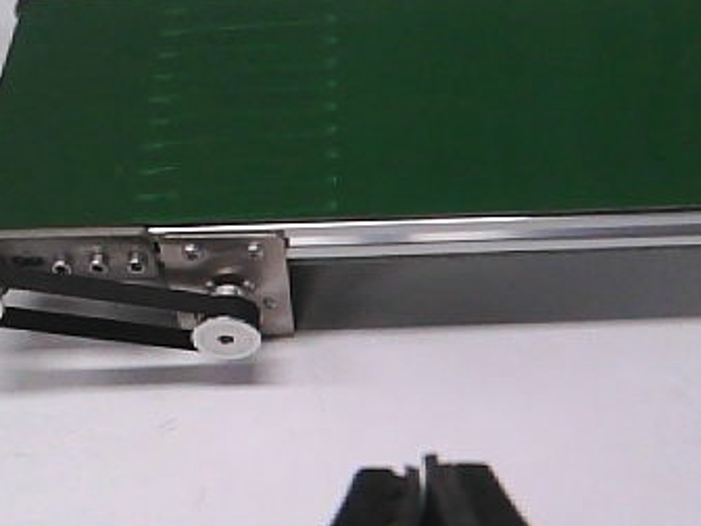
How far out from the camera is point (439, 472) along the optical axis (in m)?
0.12

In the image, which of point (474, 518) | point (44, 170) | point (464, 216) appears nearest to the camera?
point (474, 518)

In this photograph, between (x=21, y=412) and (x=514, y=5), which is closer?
(x=21, y=412)

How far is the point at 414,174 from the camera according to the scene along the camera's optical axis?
41.7 cm

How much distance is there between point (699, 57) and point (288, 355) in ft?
0.74

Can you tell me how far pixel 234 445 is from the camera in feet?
1.38

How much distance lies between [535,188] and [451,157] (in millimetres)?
38

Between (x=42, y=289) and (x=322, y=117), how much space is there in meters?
0.13

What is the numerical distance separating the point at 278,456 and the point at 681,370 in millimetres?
176

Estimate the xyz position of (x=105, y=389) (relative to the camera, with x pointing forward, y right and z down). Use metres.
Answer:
(0.442, -0.104, 0.054)

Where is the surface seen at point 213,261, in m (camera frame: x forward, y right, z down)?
(0.413, -0.054, 0.000)

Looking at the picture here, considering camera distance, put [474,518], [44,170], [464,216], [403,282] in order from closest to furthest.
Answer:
[474,518] < [464,216] < [44,170] < [403,282]

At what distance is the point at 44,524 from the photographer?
40.3cm

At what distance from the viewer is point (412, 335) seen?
17.83 inches

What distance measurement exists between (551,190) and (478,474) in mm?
305

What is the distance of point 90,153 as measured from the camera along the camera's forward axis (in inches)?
17.02

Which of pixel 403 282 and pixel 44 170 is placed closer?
pixel 44 170

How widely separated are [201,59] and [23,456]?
0.19 m

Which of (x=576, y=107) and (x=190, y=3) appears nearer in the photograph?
(x=576, y=107)

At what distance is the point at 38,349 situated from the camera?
45.7 centimetres

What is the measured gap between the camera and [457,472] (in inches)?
4.55

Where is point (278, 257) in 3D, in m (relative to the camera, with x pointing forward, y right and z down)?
(0.413, -0.029, -0.002)

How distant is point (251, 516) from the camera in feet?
1.31
